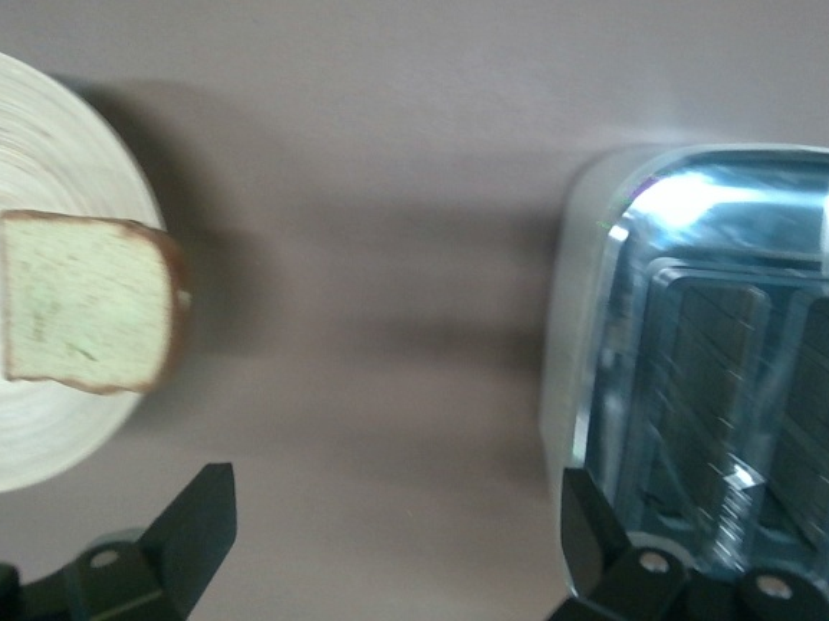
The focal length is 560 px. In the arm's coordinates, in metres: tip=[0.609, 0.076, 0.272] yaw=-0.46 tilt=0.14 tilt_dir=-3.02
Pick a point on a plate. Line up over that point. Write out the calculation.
Plate: at (49, 157)
Going straight down, the gripper lands at: (466, 286)
Error right in the picture ≈ -0.318 m
Error up in the picture ≈ 0.103 m
Picture right, in the arm's axes = (cos(yaw), sin(yaw)) = (cos(-0.46), sin(-0.46)) = (0.896, -0.444)
Picture up, in the arm's axes = (-sin(yaw), cos(yaw)) = (0.444, 0.896)
Move = error right · picture right + error up · picture up = -0.318 · (0.896, -0.444) + 0.103 · (0.444, 0.896) = (-0.239, 0.233) m
Target = tip + move = (0.609, 0.076) + (-0.239, 0.233) = (0.370, 0.309) m
Distance to move = √((-0.239)² + 0.233²) = 0.334 m
Lined up before moving (within 0.02 m)? 0.334 ≥ 0.02, so no
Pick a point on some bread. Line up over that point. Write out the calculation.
Bread: at (96, 286)
Going straight down, the gripper lands at: (466, 286)
Error right in the picture ≈ -0.251 m
Error up in the picture ≈ 0.013 m
Picture right, in the arm's axes = (cos(yaw), sin(yaw)) = (cos(-0.46), sin(-0.46)) = (0.896, -0.444)
Picture up, in the arm's axes = (-sin(yaw), cos(yaw)) = (0.444, 0.896)
Move = error right · picture right + error up · picture up = -0.251 · (0.896, -0.444) + 0.013 · (0.444, 0.896) = (-0.219, 0.123) m
Target = tip + move = (0.609, 0.076) + (-0.219, 0.123) = (0.390, 0.199) m
Distance to move = √((-0.219)² + 0.123²) = 0.251 m
Lined up before moving (within 0.02 m)? 0.251 ≥ 0.02, so no
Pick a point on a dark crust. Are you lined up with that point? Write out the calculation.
Dark crust: at (138, 232)
Going straight down, the gripper lands at: (466, 286)
Error right in the picture ≈ -0.217 m
Error up in the picture ≈ 0.051 m
Picture right, in the arm's axes = (cos(yaw), sin(yaw)) = (cos(-0.46), sin(-0.46)) = (0.896, -0.444)
Picture up, in the arm's axes = (-sin(yaw), cos(yaw)) = (0.444, 0.896)
Move = error right · picture right + error up · picture up = -0.217 · (0.896, -0.444) + 0.051 · (0.444, 0.896) = (-0.172, 0.142) m
Target = tip + move = (0.609, 0.076) + (-0.172, 0.142) = (0.437, 0.218) m
Distance to move = √((-0.172)² + 0.142²) = 0.223 m
Lined up (within 0.02 m)? 0.223 ≥ 0.02, so no
